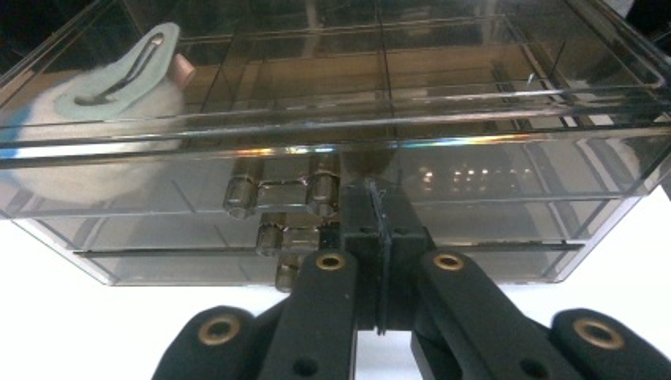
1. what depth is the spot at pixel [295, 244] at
12.5 cm
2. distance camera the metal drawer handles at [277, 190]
9.7 cm
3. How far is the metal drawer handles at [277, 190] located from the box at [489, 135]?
6.0 cm
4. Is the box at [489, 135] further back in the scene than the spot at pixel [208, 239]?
nope
